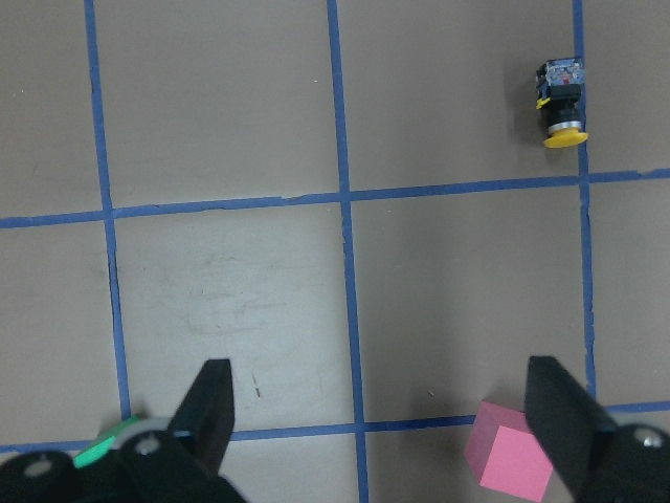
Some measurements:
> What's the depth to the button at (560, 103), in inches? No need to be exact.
18 in
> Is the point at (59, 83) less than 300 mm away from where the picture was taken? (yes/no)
No
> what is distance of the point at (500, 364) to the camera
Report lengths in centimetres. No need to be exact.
50 cm
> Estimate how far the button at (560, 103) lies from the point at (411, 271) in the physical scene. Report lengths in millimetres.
211 mm
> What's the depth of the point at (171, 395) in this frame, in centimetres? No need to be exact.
50 cm
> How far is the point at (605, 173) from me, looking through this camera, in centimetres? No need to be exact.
49 cm
